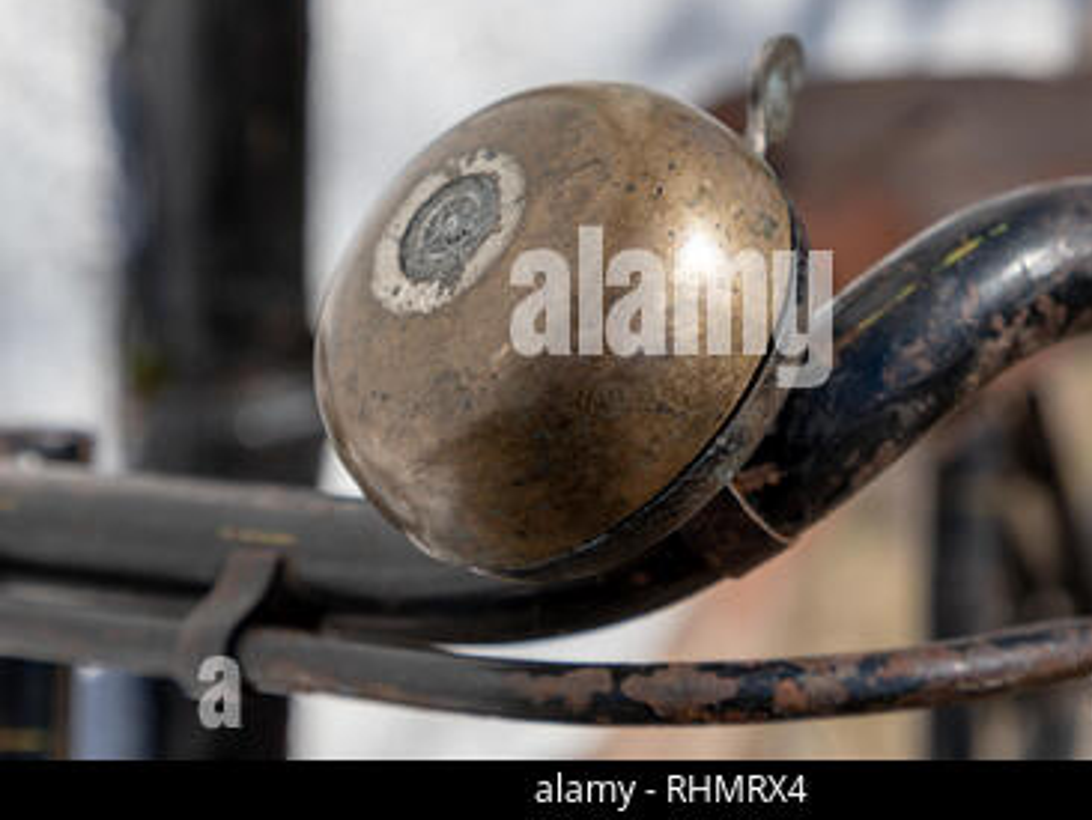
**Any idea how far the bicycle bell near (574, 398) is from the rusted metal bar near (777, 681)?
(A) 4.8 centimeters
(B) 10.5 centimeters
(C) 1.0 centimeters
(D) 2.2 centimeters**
(A)

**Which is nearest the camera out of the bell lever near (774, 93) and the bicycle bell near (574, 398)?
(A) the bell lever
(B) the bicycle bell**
(B)

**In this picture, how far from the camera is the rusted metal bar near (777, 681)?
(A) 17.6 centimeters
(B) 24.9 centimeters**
(B)

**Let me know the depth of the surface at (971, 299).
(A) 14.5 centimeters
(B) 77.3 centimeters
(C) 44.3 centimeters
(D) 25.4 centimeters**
(D)

